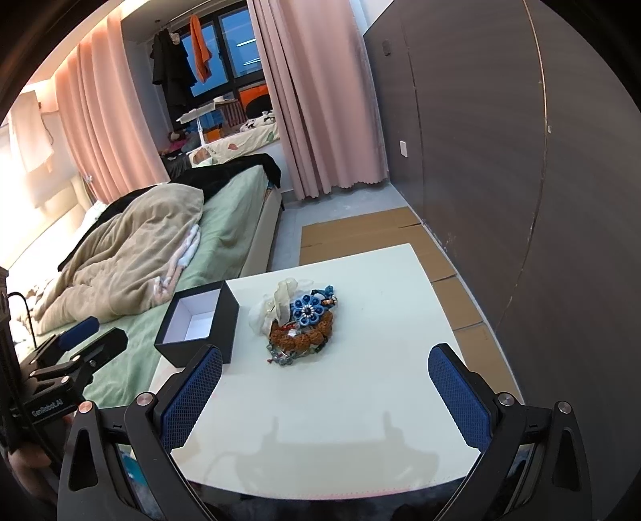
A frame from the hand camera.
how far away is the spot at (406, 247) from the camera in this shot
It's roughly 409 mm from the lens.
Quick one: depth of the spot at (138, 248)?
The spot at (138, 248) sits about 565 mm away.
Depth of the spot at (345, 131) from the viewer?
Its depth is about 1463 mm.
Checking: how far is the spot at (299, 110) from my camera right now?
1334 mm from the camera.
